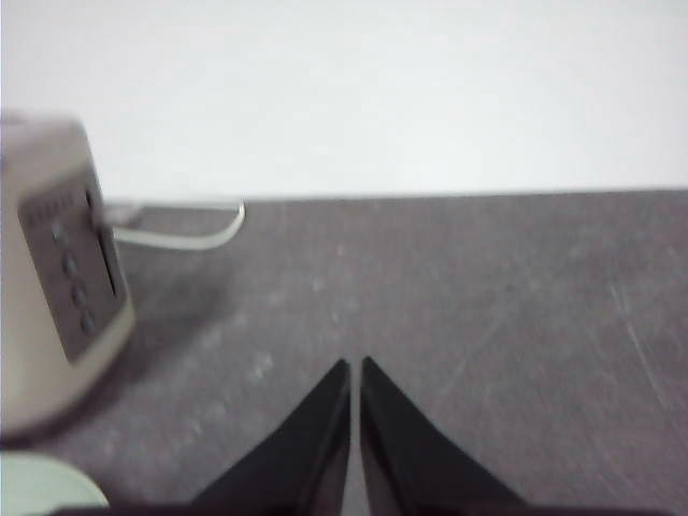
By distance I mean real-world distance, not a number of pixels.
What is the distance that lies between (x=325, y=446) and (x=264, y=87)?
0.650 m

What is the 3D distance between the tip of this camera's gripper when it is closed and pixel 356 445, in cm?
20.0

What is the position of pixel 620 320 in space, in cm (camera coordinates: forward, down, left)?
(41.9, 5.5, -23.0)

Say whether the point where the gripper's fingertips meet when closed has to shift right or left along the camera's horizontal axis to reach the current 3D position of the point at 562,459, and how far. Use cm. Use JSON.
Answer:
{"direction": "right", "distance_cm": 12.3}

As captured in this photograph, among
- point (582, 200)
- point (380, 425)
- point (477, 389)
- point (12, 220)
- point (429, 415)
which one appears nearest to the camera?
point (380, 425)

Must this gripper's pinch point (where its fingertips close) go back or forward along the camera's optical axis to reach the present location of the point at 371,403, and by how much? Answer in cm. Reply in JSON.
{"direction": "back", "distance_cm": 2.8}

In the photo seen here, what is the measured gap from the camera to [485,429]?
0.312m

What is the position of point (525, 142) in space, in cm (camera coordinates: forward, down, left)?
(69.2, -16.2, -24.5)

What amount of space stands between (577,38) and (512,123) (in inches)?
5.03

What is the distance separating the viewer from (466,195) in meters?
0.729

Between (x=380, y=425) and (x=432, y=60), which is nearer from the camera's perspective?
(x=380, y=425)

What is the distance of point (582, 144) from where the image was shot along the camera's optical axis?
0.691m

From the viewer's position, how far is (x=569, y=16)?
0.618 m

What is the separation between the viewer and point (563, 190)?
0.721m

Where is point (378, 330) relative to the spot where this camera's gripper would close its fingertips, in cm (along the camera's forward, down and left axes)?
(29.4, 3.4, -2.2)

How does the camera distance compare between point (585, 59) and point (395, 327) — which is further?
point (585, 59)

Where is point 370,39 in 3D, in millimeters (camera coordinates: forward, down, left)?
(634, -284, -23)

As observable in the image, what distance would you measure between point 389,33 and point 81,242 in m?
0.475

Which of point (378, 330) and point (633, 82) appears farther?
point (633, 82)

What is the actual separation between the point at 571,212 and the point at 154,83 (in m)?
0.595

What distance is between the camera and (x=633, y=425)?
31.0cm

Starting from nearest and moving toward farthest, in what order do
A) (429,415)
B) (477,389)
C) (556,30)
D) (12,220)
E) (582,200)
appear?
(12,220), (429,415), (477,389), (556,30), (582,200)

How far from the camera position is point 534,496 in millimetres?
266

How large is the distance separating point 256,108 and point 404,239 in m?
0.283

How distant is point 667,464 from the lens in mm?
281

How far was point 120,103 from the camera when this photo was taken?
677 millimetres

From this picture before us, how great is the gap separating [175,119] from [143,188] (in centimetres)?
12.1
